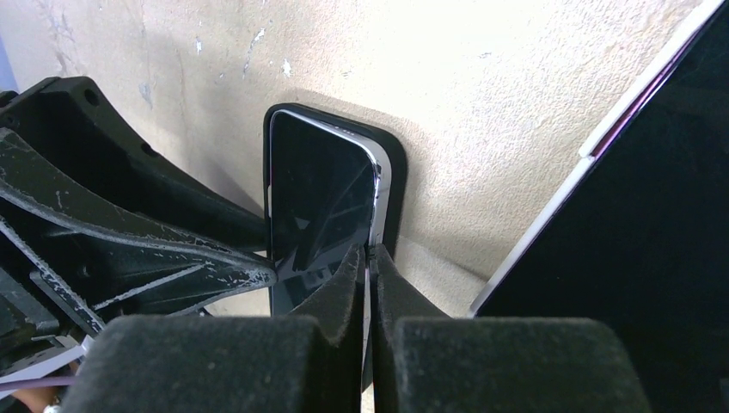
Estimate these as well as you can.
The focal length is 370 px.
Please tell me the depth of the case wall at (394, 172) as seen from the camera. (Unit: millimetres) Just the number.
142
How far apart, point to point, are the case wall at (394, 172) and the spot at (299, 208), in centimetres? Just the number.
5.5
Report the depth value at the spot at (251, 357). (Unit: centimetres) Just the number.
3.2
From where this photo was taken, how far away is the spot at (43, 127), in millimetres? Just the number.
156
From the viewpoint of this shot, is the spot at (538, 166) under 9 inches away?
Yes
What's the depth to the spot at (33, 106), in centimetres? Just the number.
15.1
